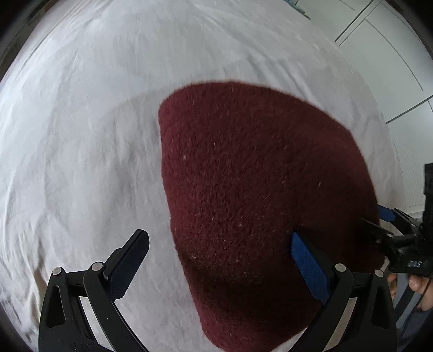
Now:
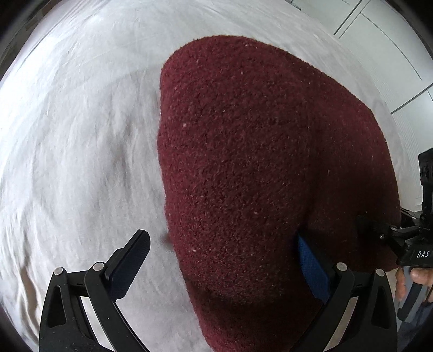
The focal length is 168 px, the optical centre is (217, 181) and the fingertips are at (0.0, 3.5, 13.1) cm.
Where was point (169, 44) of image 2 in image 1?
[168, 64]
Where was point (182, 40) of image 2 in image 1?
[180, 61]
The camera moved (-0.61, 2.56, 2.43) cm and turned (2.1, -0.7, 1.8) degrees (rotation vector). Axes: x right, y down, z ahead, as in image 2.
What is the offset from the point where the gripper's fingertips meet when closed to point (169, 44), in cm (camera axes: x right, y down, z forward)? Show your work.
Match in image 1: (168, 64)
Lens distortion: too large to triangulate
Estimated depth ≈ 13.8 cm
Right of the camera ≈ -5.5 cm
Down from the camera ≈ -15.8 cm
From the fingertips = (right, down, depth) - fingertips = (-5.5, -15.8, 13.8) - (0.0, 3.5, 13.1) = (-5.5, -19.3, 0.7) cm
Between the fingers? no
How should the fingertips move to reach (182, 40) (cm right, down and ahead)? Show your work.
Match in image 1: (180, 61)
Lens distortion: too large to triangulate
Estimated depth ≈ 14.5 cm
Right of the camera ≈ -4.2 cm
Down from the camera ≈ -16.9 cm
From the fingertips = (right, down, depth) - fingertips = (-4.2, -16.9, 14.5) - (0.0, 3.5, 13.1) = (-4.2, -20.4, 1.4) cm
Between the fingers? no
